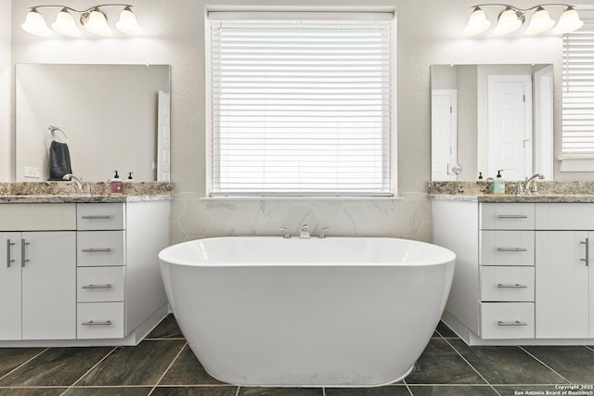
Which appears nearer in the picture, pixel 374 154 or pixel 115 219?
pixel 115 219

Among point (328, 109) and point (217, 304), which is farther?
point (328, 109)

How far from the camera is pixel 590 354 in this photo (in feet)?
5.56

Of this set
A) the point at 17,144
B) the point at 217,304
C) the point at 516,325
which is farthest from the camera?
the point at 17,144

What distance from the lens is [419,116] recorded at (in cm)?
231

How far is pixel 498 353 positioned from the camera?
1713 millimetres

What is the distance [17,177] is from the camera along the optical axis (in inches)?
88.0

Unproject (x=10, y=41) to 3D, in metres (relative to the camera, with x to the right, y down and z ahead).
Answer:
(-2.14, -1.17, 2.28)

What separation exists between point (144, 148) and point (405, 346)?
2.13 m

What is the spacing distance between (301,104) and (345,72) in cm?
43

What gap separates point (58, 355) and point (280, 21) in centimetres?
263

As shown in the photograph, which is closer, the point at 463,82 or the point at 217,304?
the point at 217,304

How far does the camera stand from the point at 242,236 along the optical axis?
2.24m

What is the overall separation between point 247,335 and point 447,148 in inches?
75.3

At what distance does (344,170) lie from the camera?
2398mm

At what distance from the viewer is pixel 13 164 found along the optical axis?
2250 millimetres

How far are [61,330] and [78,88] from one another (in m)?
1.68

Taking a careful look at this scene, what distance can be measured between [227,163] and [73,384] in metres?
1.58

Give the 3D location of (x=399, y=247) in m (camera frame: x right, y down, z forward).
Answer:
(0.69, 0.33, 2.06)

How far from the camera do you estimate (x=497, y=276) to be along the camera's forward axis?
67.4 inches

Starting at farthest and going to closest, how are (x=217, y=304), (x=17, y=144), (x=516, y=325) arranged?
(x=17, y=144) → (x=516, y=325) → (x=217, y=304)

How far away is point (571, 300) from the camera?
171cm

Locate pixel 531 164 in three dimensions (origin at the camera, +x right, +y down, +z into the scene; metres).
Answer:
(1.74, -0.25, 2.27)
